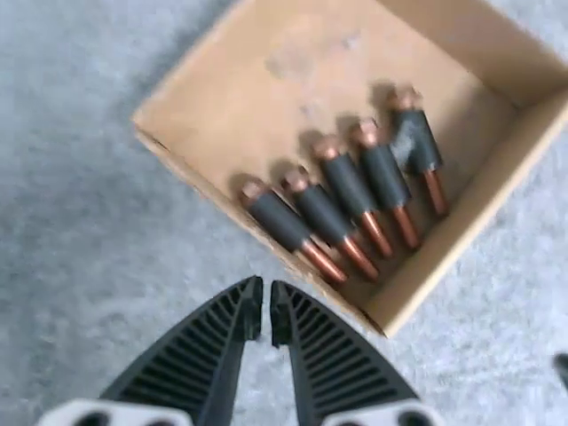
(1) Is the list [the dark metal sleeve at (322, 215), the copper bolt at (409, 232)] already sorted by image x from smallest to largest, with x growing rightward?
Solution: Yes
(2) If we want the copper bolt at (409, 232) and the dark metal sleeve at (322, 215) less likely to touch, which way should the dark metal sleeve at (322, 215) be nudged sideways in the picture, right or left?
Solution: Left
